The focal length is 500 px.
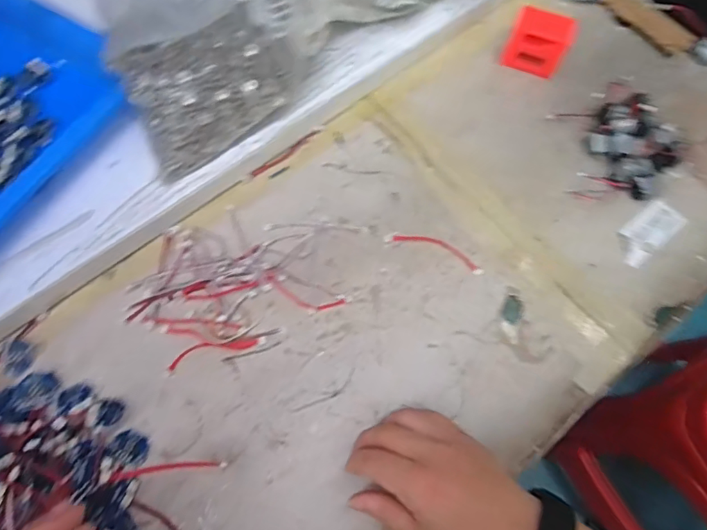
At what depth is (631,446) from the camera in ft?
3.496

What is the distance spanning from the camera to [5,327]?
1.339 feet

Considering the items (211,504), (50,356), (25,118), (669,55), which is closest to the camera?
(211,504)

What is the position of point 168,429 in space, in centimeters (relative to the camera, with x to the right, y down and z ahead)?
(-14.4, 12.8, 39.1)

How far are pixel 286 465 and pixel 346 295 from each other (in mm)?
138

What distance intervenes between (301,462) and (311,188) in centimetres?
23.6

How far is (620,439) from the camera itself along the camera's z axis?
3.560ft

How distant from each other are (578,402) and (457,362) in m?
0.096

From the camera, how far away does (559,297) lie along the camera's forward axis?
417 mm

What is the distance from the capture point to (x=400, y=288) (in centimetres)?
42.5

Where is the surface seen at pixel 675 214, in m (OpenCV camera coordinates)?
(0.284, -0.045, 0.442)

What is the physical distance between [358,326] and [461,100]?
24.8 centimetres

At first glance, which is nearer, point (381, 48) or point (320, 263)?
point (320, 263)

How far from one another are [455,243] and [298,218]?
142 mm

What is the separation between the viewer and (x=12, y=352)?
41.1 cm

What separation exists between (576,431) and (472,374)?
0.924 metres

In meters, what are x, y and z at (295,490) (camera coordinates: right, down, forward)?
(-0.043, 0.166, 0.370)

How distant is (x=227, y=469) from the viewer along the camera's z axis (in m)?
0.376

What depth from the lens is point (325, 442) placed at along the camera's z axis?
0.381 metres

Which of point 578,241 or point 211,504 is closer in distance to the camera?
point 211,504

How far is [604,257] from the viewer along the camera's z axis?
1.413ft

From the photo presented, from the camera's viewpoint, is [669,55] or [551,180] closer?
[551,180]

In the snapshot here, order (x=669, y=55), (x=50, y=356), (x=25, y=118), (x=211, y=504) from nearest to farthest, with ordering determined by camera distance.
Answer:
(x=211, y=504) → (x=50, y=356) → (x=25, y=118) → (x=669, y=55)
